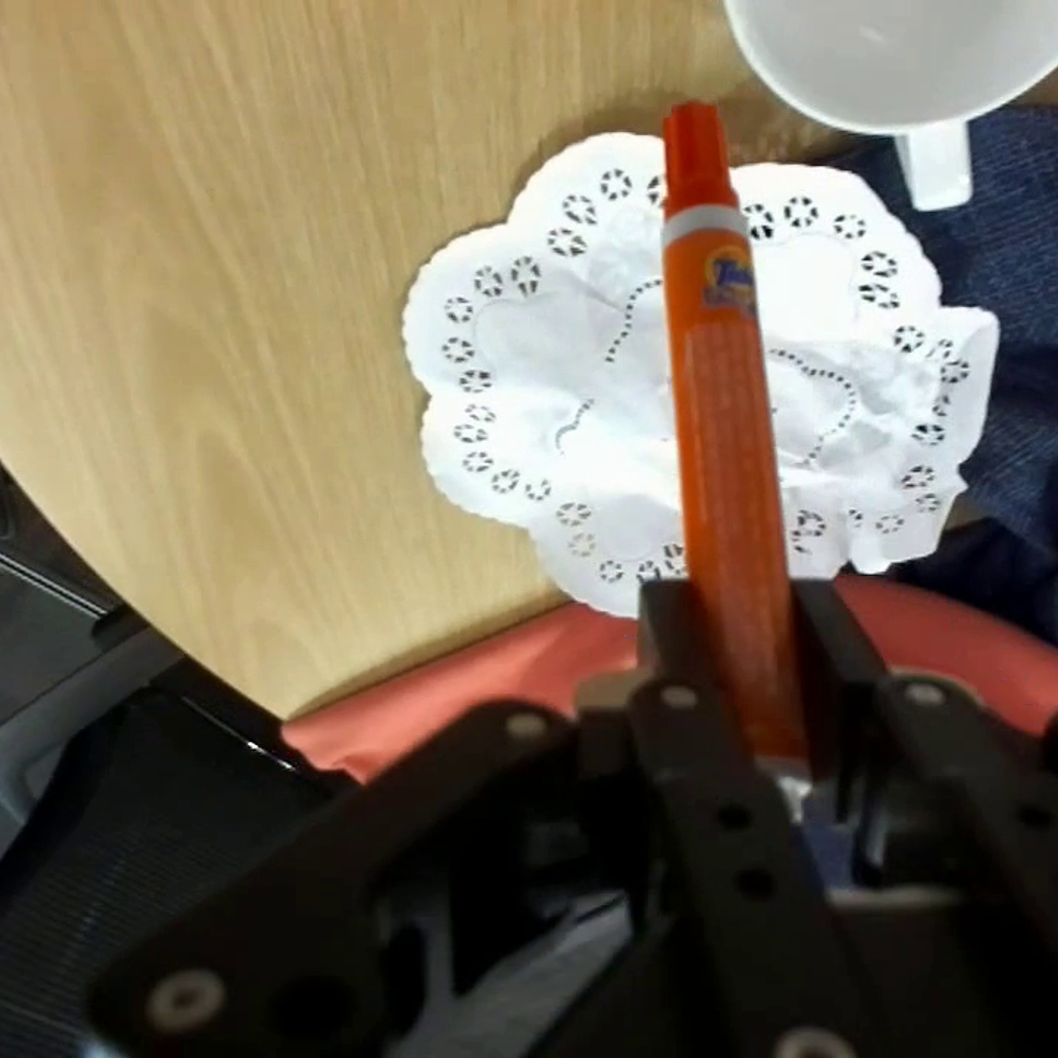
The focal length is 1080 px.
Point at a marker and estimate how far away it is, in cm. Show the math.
Location: (731, 441)
Edge pixels: (679, 439), (771, 429)
Size in the image = √((771 - 679)² + (439 - 429)²) = 93 px
True size ≈ 1.4 cm
Distance = focal length · true size / size in the image = 1080 · 1.4 / 93 = 16.3 cm
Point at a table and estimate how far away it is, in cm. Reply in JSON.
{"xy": [91, 279], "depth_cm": 41.3}
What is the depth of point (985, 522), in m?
0.479
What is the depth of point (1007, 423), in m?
0.420
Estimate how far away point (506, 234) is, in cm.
39.2
